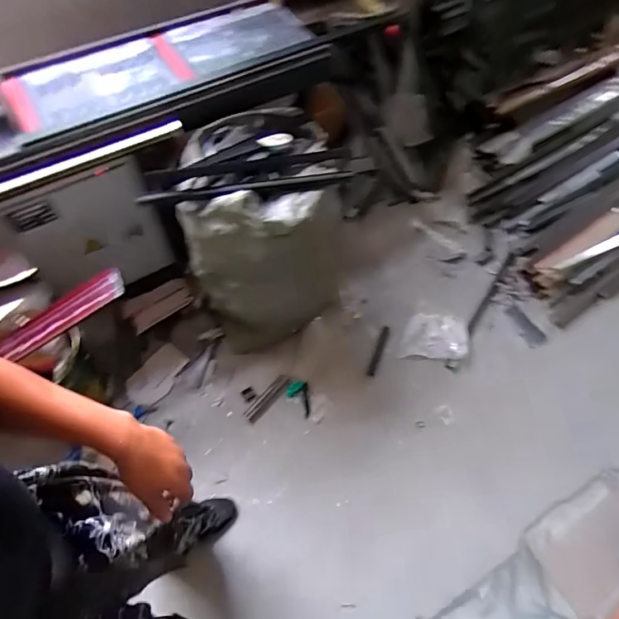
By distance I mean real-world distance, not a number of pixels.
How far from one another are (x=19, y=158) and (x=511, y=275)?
173.5 centimetres

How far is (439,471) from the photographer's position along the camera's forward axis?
4.592 ft

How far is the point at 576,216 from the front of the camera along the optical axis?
188.5 centimetres

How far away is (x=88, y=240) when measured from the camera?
4.504 feet

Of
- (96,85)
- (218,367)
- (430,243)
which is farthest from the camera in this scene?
(430,243)

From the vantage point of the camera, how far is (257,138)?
3.929ft

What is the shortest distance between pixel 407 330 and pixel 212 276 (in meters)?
0.764

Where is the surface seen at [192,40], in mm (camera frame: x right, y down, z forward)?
(-395, -908, 1460)

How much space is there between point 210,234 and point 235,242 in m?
0.067

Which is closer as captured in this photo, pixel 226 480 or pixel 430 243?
pixel 226 480

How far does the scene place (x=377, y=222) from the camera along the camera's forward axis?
1.836m

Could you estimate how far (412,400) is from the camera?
4.947 ft

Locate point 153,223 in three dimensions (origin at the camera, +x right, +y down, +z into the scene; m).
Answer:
(-0.491, -0.270, 1.355)

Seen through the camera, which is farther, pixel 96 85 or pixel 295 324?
pixel 295 324

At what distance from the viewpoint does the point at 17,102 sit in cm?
106.6

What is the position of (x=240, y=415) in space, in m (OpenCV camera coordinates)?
(-0.235, 0.360, 1.462)

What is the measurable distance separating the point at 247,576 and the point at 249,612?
0.086 meters

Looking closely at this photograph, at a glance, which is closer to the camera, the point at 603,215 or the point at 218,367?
the point at 218,367

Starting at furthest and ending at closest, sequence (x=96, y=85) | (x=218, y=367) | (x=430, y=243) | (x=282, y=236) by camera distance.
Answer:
(x=430, y=243)
(x=218, y=367)
(x=96, y=85)
(x=282, y=236)

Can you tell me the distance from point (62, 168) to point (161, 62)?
1.459 ft

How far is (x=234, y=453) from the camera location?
55.48 inches

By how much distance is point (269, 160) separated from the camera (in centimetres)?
113.8

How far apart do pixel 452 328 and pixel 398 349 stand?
23.5cm
